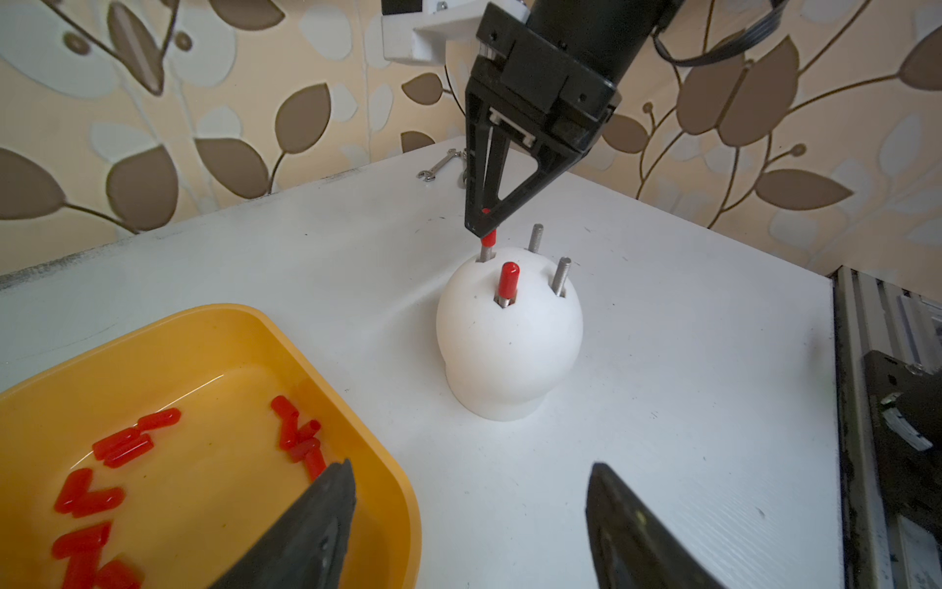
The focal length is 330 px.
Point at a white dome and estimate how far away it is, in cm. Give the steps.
Pixel: (509, 352)
Edges: (438, 345), (581, 308)
Size in the image = √((581 - 438)² + (345 - 308)²) = 148 px
Actual size ≈ 11.1 cm
Distance = focal length × actual size / size in the image = 330 × 11.1 / 148 = 24.8 cm
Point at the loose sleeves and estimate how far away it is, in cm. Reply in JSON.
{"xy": [122, 446], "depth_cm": 22.5}
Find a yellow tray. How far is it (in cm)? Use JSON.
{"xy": [214, 484], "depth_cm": 22.2}
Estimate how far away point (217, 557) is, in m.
0.20
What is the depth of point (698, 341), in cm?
36.6
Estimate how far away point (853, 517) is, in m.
0.25
